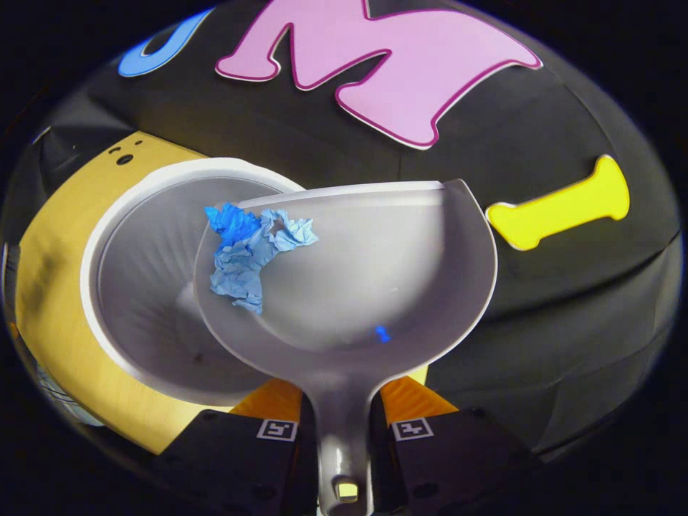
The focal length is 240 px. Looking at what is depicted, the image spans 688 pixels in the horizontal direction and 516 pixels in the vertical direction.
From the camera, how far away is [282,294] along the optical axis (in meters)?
0.154

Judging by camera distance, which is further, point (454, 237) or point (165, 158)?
point (165, 158)

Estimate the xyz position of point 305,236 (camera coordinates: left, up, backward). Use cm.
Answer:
(2.7, 1.7, -15.7)

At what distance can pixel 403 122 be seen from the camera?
0.275 m

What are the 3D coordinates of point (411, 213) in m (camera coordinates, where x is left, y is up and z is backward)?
(-0.048, 0.036, -0.157)

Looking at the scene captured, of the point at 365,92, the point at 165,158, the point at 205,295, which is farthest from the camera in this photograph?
the point at 165,158

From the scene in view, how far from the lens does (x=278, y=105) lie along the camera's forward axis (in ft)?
0.998

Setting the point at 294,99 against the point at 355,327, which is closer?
the point at 355,327

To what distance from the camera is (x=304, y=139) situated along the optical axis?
0.362 meters

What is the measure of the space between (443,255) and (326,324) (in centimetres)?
9.6

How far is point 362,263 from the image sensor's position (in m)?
0.154

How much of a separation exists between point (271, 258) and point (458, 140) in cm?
32.2

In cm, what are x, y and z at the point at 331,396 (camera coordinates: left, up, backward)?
(0.6, -7.7, -9.3)

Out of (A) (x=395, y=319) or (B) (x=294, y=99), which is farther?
(B) (x=294, y=99)

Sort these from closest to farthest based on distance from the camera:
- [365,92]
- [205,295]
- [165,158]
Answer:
[205,295]
[365,92]
[165,158]

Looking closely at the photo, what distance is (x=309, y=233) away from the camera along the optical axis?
15.8 cm

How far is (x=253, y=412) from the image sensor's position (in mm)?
72

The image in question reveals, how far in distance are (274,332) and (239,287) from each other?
0.140ft

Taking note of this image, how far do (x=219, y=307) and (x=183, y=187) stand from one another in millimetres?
164

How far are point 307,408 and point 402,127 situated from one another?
37.1cm

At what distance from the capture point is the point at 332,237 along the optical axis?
0.518ft

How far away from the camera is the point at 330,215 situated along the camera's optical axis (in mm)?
160

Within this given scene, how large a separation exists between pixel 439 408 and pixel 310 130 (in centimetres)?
43.4
